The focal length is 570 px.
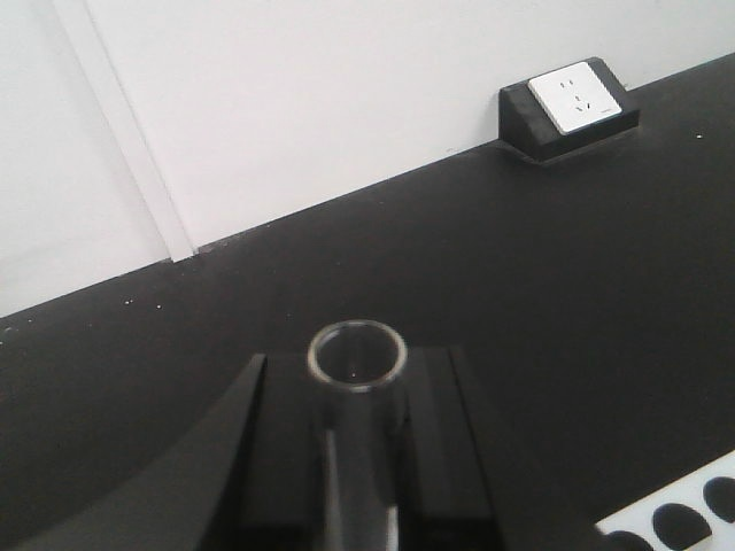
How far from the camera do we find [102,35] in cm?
52.8

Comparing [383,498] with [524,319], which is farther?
[524,319]

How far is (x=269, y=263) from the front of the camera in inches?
24.39

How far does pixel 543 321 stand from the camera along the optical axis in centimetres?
48.8

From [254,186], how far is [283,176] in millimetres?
36

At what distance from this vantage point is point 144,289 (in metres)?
0.620

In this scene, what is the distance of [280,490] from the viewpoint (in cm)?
7.9

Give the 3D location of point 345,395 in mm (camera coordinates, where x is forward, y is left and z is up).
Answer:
(84, 2, -22)

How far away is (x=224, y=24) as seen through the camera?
1.853 feet

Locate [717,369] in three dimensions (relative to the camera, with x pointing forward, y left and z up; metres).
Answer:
(0.421, -0.266, -0.088)

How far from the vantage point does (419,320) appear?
512 mm

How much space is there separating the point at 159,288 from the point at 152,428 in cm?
18.9

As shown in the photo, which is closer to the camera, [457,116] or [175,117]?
[175,117]

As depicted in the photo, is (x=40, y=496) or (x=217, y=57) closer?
(x=40, y=496)

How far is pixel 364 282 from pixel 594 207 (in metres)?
0.260

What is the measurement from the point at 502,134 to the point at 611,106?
133 millimetres

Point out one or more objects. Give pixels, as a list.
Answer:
- clear glass test tube [357,355]

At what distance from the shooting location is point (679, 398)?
0.406 meters
